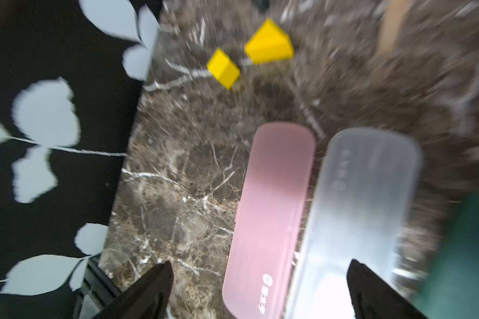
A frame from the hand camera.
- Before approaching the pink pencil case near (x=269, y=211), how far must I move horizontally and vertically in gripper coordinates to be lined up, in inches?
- 0.5 in right, then 2.3 in down
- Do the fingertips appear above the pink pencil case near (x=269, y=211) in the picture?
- no
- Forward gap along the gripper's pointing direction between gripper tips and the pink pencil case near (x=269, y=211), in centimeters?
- 11.5 cm
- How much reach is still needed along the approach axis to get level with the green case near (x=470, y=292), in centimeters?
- 2.4 cm
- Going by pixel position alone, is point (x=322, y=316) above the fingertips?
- no
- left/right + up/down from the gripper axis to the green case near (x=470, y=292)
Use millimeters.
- 165 mm right, then 56 mm down
